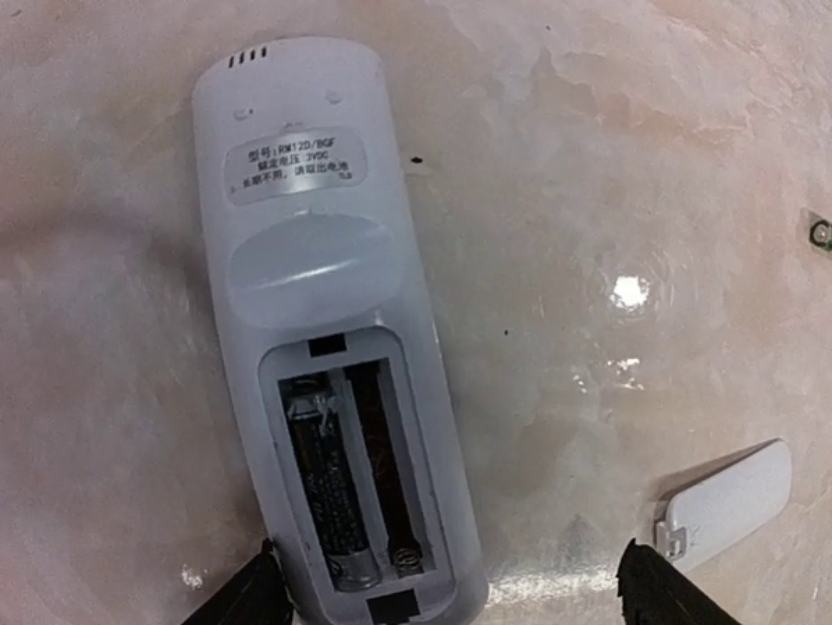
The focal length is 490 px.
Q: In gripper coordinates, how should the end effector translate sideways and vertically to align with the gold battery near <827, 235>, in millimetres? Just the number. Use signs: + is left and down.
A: [-144, -57]
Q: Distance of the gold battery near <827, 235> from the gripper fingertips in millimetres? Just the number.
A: 176
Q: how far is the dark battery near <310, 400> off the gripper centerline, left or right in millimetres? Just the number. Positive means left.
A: +27
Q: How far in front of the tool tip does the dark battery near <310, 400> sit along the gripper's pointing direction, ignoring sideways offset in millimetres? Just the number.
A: 13
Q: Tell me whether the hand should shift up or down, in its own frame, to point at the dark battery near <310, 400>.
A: up
